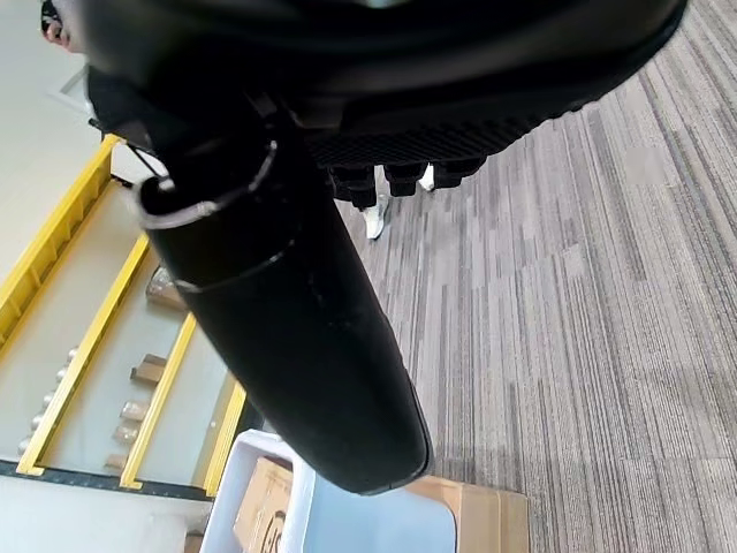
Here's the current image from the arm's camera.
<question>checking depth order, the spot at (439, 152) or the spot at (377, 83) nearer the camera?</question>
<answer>the spot at (377, 83)</answer>
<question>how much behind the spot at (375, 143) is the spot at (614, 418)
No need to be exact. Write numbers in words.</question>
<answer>fifty-two centimetres</answer>
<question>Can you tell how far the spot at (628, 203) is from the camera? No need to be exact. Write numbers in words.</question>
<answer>seventy-two centimetres</answer>
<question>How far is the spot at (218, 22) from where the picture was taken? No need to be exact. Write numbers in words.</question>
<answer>four centimetres</answer>
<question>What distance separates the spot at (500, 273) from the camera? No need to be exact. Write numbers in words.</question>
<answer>ninety-four centimetres</answer>
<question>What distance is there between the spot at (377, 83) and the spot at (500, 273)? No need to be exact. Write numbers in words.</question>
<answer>ninety-six centimetres</answer>
